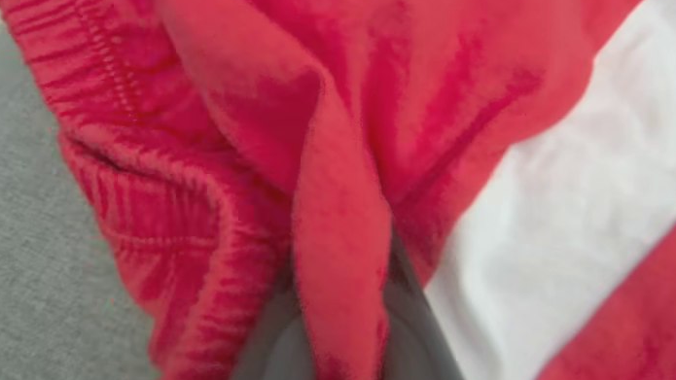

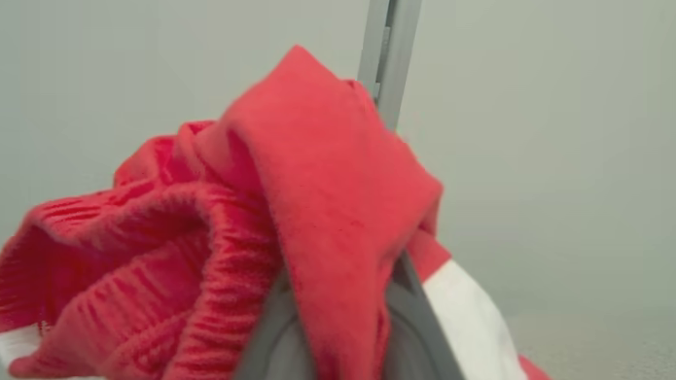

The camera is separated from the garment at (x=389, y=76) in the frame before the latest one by 9.5 cm.
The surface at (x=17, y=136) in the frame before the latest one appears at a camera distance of 12.4 cm.
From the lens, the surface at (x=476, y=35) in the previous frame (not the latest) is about 10.2 cm away.
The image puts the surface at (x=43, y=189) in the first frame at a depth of 11.7 cm.
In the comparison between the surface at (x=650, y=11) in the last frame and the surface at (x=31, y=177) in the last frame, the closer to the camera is the surface at (x=31, y=177) in the last frame.
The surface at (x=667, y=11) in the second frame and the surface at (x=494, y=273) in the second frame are 55.0 cm apart.
